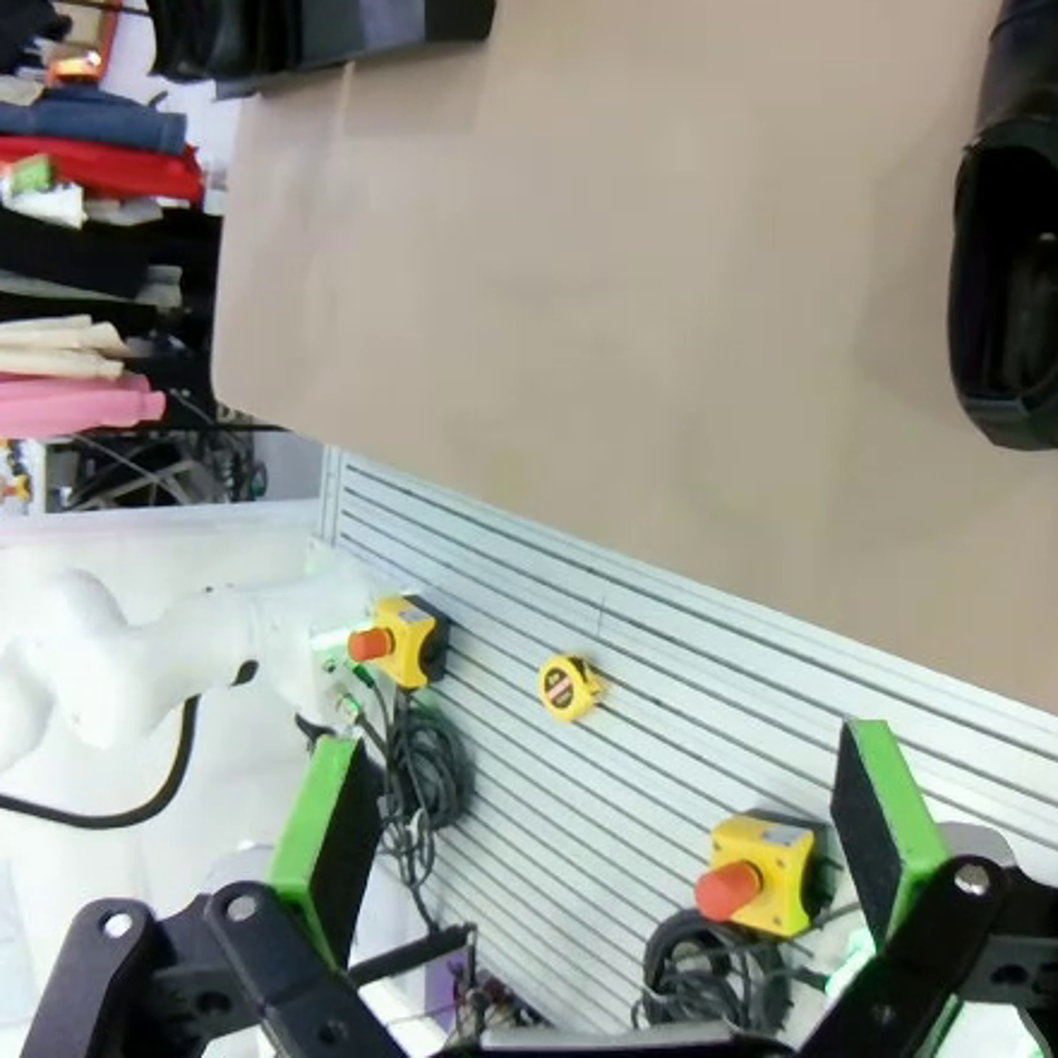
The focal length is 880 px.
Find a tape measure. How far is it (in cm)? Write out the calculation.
Location: (567, 684)
Endpoints: (547, 661), (587, 712)
Size in pixels = √((587 − 547)² + (712 − 661)²) = 65 px
True size ≈ 6.2 cm
Depth = focal length × true size ÷ size in pixels = 880 × 6.2 ÷ 65 = 83.9 cm
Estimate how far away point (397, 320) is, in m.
0.75
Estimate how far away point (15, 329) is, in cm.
152.2
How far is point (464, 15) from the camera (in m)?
0.62
